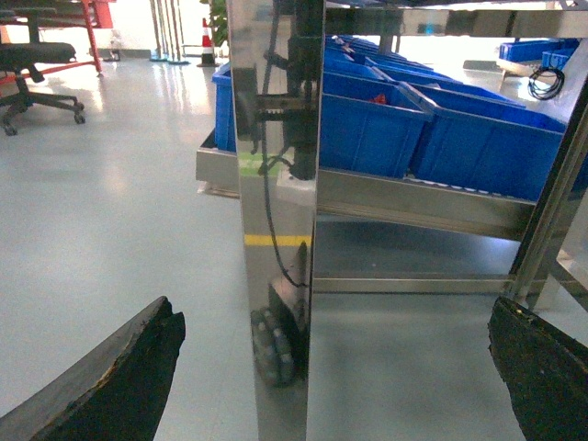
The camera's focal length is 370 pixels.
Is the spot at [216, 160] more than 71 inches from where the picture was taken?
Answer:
no
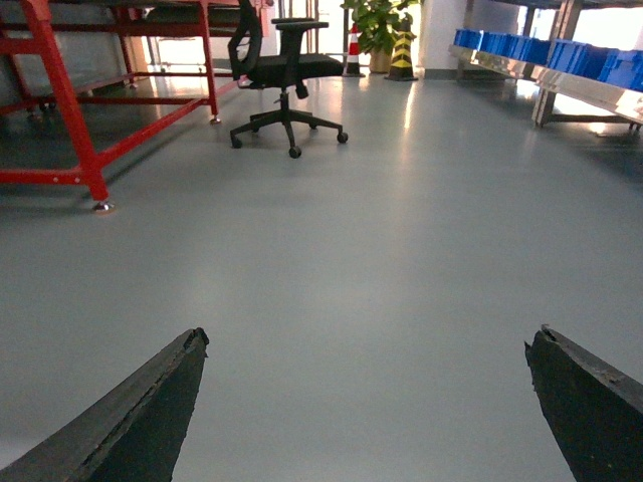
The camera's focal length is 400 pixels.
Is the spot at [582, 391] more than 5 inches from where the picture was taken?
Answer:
no
